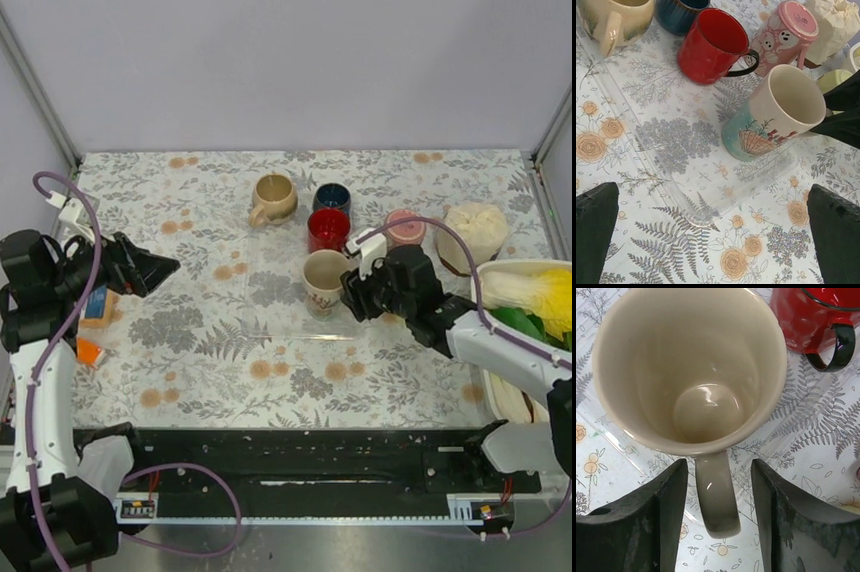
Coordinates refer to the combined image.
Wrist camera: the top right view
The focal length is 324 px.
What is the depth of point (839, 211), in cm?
11.1
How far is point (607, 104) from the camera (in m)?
0.435
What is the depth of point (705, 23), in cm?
49.8
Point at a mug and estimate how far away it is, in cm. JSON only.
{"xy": [777, 113], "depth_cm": 39.0}
